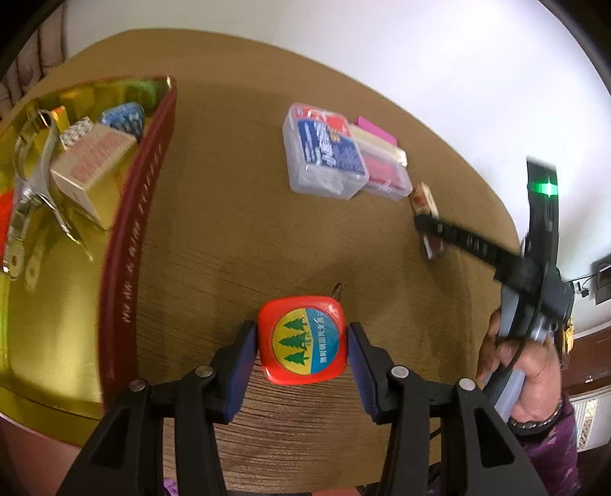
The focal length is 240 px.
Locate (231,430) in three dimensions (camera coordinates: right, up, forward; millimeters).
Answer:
(-45, -109, 116)

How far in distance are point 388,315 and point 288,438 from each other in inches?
5.12

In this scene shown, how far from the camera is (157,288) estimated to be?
0.129 m

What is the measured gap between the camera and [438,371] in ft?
0.643

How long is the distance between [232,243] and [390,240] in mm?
149

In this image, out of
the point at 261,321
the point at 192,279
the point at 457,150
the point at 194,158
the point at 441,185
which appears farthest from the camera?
the point at 457,150

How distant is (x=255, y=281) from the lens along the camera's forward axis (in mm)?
159

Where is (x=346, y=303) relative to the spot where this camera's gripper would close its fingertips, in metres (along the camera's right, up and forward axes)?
(0.034, 0.000, 0.048)

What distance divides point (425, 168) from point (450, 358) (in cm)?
28.2

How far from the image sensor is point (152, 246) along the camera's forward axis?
5.33 inches

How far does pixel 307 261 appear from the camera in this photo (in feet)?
0.590

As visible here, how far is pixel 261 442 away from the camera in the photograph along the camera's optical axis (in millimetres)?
119

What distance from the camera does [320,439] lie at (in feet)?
0.438

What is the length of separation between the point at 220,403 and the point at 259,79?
0.344m

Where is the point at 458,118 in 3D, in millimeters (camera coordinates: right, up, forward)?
(336, 303, 355)

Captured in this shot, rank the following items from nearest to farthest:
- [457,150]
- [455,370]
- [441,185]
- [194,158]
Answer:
1. [194,158]
2. [455,370]
3. [441,185]
4. [457,150]

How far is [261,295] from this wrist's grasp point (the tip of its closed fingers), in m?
0.040

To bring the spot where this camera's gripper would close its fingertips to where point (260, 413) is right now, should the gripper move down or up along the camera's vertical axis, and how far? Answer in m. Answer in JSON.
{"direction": "down", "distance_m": 0.065}

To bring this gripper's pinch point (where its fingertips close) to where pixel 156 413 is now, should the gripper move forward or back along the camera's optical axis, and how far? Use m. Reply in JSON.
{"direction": "back", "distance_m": 0.072}

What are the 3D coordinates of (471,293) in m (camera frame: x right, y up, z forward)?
(0.233, -0.047, 0.262)

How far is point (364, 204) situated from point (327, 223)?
51mm

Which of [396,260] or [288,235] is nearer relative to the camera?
[288,235]

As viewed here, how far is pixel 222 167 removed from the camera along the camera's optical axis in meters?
0.179

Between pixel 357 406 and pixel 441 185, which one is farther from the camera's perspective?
pixel 441 185

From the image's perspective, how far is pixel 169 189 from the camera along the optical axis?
0.153 meters

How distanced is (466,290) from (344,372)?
0.216 metres

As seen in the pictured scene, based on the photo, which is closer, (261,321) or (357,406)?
(261,321)
